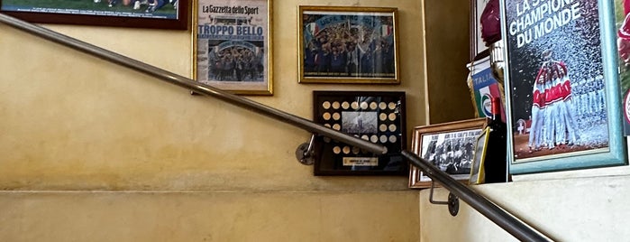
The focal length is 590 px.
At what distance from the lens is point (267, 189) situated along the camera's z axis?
2.05 metres

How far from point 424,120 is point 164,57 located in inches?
37.8

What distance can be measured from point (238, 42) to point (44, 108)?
686mm

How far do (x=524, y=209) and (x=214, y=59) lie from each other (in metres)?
1.18

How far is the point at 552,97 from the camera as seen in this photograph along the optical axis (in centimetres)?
130

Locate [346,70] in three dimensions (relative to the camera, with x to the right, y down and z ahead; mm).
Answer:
(113, -180, 2135)

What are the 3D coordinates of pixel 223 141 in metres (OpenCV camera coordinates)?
(-0.32, 0.07, 2.06)

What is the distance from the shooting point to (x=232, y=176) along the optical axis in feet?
6.70

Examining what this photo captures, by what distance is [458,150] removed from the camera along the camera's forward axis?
6.24 ft

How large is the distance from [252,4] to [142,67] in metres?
0.46

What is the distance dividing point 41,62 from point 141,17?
363 mm

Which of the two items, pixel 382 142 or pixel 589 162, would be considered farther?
pixel 382 142

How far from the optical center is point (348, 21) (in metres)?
2.17

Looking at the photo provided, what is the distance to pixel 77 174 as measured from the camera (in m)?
1.97

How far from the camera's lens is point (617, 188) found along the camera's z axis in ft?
3.56

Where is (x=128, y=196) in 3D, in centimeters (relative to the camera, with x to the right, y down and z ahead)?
(-61, 25, 194)

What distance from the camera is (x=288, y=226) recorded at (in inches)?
79.4

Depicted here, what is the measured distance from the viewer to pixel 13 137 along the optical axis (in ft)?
6.43

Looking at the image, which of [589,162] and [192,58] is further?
[192,58]

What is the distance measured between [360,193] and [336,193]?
0.09 meters
